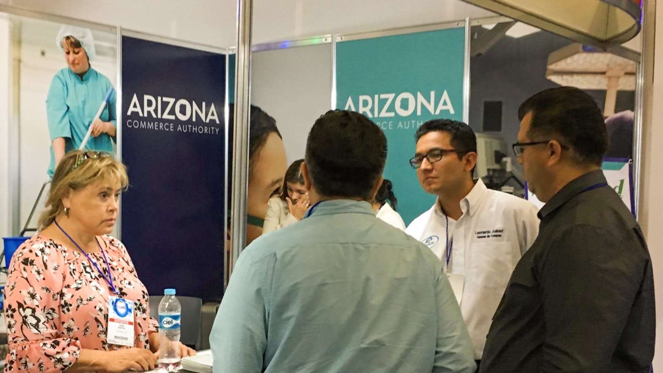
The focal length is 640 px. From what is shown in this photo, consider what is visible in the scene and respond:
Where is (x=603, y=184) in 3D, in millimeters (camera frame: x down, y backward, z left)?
(-5, -1562, -667)

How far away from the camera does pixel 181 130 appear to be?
5.39 m

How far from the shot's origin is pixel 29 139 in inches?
194

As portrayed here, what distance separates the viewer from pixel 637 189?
317 cm

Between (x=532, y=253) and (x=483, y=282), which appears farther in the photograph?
(x=483, y=282)

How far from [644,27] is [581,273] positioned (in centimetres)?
219

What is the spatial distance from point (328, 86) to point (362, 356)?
12.8 ft

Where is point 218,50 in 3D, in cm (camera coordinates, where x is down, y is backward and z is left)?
(-122, -572, 102)

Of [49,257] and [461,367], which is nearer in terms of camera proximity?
[461,367]

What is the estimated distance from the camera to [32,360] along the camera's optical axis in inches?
77.8

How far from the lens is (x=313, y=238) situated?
127 cm

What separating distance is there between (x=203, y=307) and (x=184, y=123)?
5.13 feet

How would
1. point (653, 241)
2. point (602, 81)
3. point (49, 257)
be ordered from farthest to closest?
point (602, 81), point (653, 241), point (49, 257)

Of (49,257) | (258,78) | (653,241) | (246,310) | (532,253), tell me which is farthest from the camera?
(258,78)

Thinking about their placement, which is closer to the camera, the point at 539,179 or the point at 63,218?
the point at 539,179

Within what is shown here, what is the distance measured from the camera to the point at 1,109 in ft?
16.0

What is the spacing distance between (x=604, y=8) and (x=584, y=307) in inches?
65.7

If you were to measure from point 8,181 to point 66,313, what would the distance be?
10.8ft

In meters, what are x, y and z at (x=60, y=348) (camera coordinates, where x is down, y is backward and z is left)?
(0.51, -2.01, 0.86)

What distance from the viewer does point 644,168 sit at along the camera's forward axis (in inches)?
123

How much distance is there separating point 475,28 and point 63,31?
10.2ft

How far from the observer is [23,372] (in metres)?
2.03

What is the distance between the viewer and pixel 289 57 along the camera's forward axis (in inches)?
207
